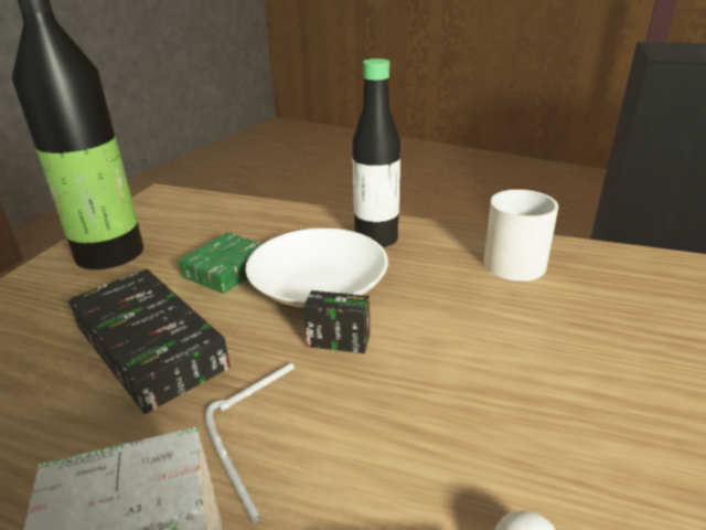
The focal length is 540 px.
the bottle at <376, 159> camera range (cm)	65.2
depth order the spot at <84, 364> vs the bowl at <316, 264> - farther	bowl at <316, 264>
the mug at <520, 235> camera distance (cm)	61.1
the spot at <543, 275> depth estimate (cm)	65.0
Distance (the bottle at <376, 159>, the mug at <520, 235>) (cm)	19.1
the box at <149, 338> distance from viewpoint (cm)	50.4
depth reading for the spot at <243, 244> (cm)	68.1
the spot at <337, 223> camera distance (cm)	78.0
